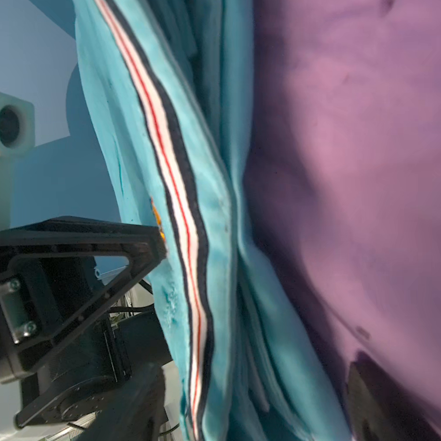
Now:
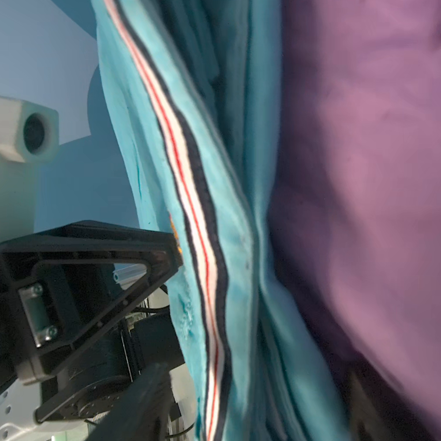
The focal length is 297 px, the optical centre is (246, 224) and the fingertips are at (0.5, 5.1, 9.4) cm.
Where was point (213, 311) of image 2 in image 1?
[195, 281]
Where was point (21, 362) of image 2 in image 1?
out of view
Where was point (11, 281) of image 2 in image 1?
out of view
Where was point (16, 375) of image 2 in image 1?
out of view
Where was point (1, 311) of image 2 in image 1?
out of view
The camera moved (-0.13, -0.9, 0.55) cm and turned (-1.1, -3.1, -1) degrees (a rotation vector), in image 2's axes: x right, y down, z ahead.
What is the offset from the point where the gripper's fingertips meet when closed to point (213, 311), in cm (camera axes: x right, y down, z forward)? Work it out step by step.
In image 1: (195, 281)
Lens distortion: small
Corrected for the turn = (195, 281) rotated by (1.1, 3.1, 1) degrees = (211, 274)
Disparity in y = 274 - 311 = -37 px
Pixels from centre = 274 - 224 = 50 px
Depth = (focal length · move down - pixels from centre · move ahead) / disparity = (297 · (-0.9) - 50 · 0.55) / (-37) = (-267.3 - 27.5) / (-37) = -294.8 / (-37) = 8.0 cm
Right of the camera = (x - centre x) · depth / focal length = (213 - 246) · 8.0 / 297 = -0.9 cm
Down from the camera = (y - centre y) · depth / focal length = (311 - 224) · 8.0 / 297 = 2.3 cm
From the fingertips = (right, down, depth) - fingertips = (-0.9, 2.3, 8.0) - (0.5, 5.1, 9.4) = (-1.4, -2.8, -1.4) cm
If I closed now, would that point be between the fingertips? no
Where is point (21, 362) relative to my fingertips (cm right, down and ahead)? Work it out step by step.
In image 1: out of view, so can't triangulate
Estimated depth ≈ 13.8 cm
Right of the camera ≈ -10.5 cm
Down from the camera ≈ 6.0 cm
From the fingertips = (right, down, depth) - fingertips = (-10.5, 6.0, 13.8) - (0.5, 5.1, 9.4) = (-11.0, 0.9, 4.4) cm
If I closed now, would that point be between the fingertips? no
